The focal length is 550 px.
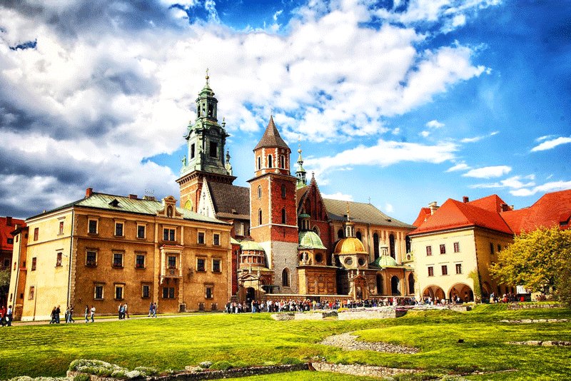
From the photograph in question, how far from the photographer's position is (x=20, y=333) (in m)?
32.6

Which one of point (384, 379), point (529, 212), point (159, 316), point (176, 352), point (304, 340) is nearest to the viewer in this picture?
point (384, 379)

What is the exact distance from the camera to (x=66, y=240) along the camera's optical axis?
51.7m

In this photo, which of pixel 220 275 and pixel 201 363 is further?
pixel 220 275

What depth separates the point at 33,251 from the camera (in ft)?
183

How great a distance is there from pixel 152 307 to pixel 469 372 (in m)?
34.9

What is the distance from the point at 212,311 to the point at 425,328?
32.9m

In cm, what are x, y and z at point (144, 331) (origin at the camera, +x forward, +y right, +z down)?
(3419, -870, 870)

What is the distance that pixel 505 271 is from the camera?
56875 mm

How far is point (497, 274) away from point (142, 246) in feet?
125

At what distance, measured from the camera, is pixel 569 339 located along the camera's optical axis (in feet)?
76.4

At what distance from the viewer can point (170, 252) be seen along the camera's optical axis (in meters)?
56.3

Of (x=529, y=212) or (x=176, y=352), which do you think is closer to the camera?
(x=176, y=352)

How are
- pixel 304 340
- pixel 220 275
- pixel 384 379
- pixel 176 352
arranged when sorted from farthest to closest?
pixel 220 275 > pixel 304 340 > pixel 176 352 > pixel 384 379

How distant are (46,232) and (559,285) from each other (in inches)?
1807

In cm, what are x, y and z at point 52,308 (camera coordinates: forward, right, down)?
(5106, -2147, 1088)

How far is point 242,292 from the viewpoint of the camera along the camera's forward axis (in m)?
71.7

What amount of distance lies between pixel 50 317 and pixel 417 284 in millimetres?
42144

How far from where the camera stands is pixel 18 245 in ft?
188

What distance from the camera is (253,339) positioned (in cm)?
2962

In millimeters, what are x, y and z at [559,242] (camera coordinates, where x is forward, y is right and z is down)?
(53906, 26696, 5034)

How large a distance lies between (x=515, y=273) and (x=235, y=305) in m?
28.8

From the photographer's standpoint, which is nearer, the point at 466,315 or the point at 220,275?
the point at 466,315
